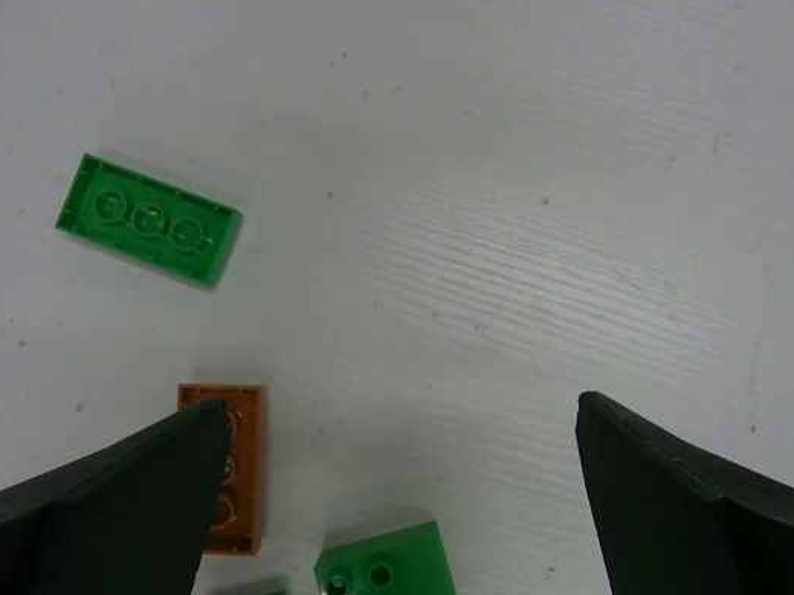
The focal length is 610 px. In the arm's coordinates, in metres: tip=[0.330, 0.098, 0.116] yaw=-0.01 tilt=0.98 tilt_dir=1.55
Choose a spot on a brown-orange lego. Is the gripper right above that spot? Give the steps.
Brown-orange lego: at (234, 533)
Where the gripper would land: (407, 402)
Error right in the image ≈ -0.066 m
Error up in the image ≈ -0.049 m
Image right, in the arm's axes = (cos(yaw), sin(yaw)) = (cos(-0.01), sin(-0.01)) = (1.000, -0.010)
Image up, in the arm's axes = (-sin(yaw), cos(yaw)) = (0.010, 1.000)
Move = error right × image right + error up × image up = -0.066 × (1.000, -0.010) + (-0.049) × (0.010, 1.000) = (-0.066, -0.048) m
Goal = tip + move = (0.330, 0.098) + (-0.066, -0.048) = (0.264, 0.050) m
Length of the move = √((-0.066)² + (-0.048)²) = 0.082 m
Lined up (within 0.02 m)? 0.082 ≥ 0.02, so no
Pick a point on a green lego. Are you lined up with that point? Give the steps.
Green lego: at (119, 208)
Where the gripper would land: (407, 402)
Error right in the image ≈ -0.111 m
Error up in the image ≈ 0.077 m
Image right, in the arm's axes = (cos(yaw), sin(yaw)) = (cos(-0.01), sin(-0.01)) = (1.000, -0.010)
Image up, in the arm's axes = (-sin(yaw), cos(yaw)) = (0.010, 1.000)
Move = error right × image right + error up × image up = -0.111 × (1.000, -0.010) + 0.077 × (0.010, 1.000) = (-0.110, 0.078) m
Goal = tip + move = (0.330, 0.098) + (-0.110, 0.078) = (0.220, 0.176) m
Length of the move = √((-0.110)² + 0.078²) = 0.135 m
Lined up (within 0.02 m)? 0.135 ≥ 0.02, so no
